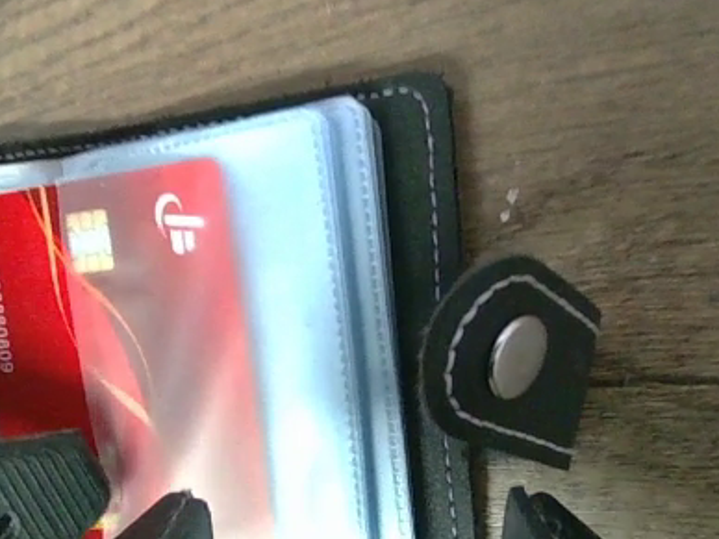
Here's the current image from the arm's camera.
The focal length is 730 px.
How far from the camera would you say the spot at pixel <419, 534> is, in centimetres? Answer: 12.0 centimetres
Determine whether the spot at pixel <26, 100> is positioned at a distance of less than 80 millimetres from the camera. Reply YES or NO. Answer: NO
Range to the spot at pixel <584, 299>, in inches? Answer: 4.1 inches
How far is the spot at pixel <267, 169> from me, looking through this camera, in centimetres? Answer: 11.3 centimetres
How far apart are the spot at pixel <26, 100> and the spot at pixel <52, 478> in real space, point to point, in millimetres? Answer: 86 millimetres
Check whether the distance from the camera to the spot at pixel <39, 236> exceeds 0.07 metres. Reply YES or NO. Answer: YES
